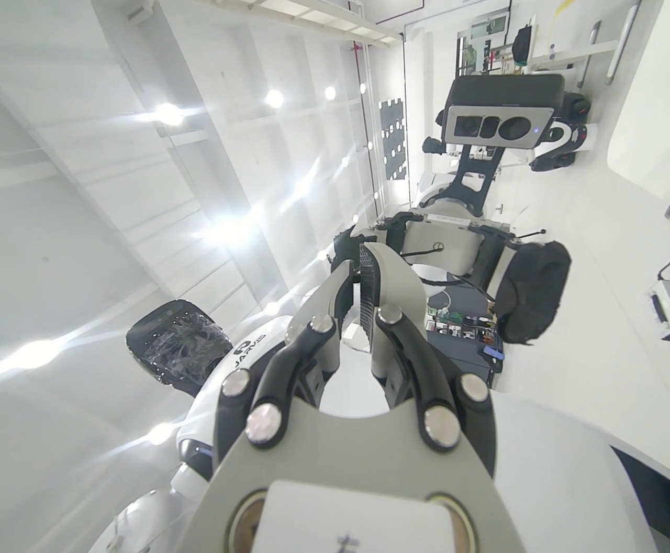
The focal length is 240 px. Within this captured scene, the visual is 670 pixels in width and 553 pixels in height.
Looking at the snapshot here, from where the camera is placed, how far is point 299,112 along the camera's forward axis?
16.768ft

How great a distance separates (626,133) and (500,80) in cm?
47.8

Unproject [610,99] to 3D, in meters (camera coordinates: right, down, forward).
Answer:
(1.950, -1.212, 1.770)

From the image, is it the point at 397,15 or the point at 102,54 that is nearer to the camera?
the point at 102,54

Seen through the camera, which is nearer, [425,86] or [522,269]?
[522,269]

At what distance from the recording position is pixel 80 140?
9.187 ft

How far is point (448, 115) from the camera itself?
162 millimetres

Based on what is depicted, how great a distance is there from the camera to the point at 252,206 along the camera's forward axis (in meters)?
4.625

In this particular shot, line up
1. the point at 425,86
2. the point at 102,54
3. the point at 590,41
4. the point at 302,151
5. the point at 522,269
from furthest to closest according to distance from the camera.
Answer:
the point at 425,86 > the point at 302,151 > the point at 102,54 > the point at 590,41 > the point at 522,269

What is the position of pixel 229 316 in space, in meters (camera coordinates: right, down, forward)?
(-2.477, 1.142, 4.583)

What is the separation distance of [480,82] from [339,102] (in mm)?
7037

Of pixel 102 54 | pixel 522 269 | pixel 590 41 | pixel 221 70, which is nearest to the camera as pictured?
pixel 522 269

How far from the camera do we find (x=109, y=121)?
9.738 ft

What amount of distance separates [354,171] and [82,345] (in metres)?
6.351

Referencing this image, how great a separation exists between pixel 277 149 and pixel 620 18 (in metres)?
4.822

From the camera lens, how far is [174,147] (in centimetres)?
355.7

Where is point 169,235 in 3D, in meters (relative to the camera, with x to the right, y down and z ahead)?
(-2.871, -0.352, 3.599)

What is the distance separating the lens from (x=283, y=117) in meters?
4.825

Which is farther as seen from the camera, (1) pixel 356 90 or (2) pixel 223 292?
(1) pixel 356 90

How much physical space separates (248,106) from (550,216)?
516.5 cm

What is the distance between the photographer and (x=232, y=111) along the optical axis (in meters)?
4.146

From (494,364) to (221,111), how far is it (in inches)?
252.34

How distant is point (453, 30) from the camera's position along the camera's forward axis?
5.167 metres
